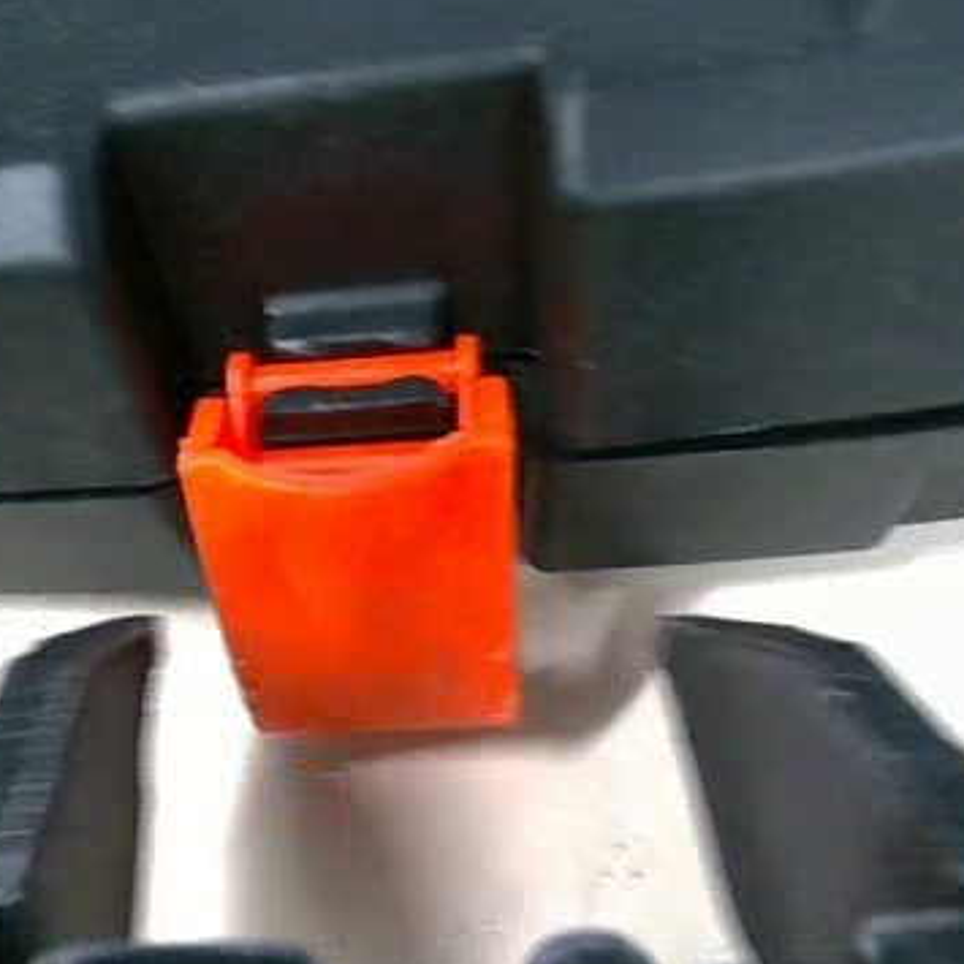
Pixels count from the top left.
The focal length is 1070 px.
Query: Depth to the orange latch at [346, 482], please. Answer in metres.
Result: around 0.09 metres
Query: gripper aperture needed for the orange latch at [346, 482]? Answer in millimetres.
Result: around 27 millimetres
